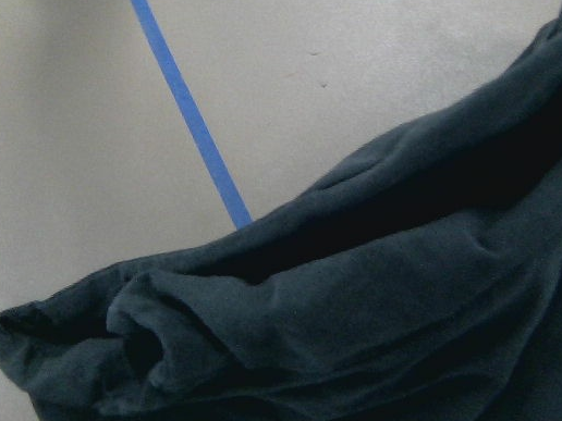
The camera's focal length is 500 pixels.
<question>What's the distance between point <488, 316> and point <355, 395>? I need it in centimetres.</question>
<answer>About 5.6 centimetres.</answer>
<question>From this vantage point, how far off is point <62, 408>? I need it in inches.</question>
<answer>About 7.8 inches.</answer>
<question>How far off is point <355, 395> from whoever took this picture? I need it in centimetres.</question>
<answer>About 18.0 centimetres.</answer>
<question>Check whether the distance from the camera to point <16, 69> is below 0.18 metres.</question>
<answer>Nope.</answer>
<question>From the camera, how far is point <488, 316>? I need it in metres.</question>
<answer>About 0.178 metres.</answer>
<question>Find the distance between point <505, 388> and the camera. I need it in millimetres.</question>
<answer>About 190 millimetres.</answer>
